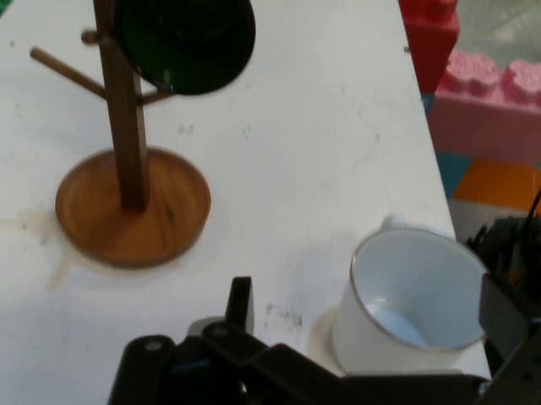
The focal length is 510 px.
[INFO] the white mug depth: 44.5 centimetres
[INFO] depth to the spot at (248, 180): 56.4 centimetres
